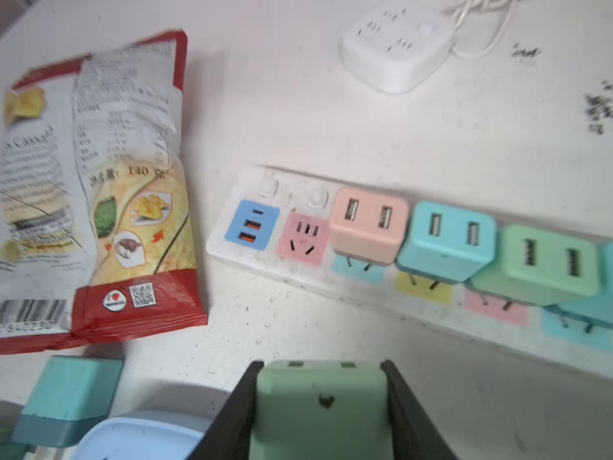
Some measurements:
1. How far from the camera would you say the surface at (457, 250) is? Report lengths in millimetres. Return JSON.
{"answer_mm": 122}
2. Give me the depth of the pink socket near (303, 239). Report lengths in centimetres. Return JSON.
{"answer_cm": 18.7}
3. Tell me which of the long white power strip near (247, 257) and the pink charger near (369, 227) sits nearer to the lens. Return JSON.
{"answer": "pink charger"}
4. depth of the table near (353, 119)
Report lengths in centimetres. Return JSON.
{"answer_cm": 26.3}
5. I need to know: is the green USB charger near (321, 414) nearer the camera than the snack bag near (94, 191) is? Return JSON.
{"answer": true}
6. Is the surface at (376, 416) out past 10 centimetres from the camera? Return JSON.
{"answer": false}
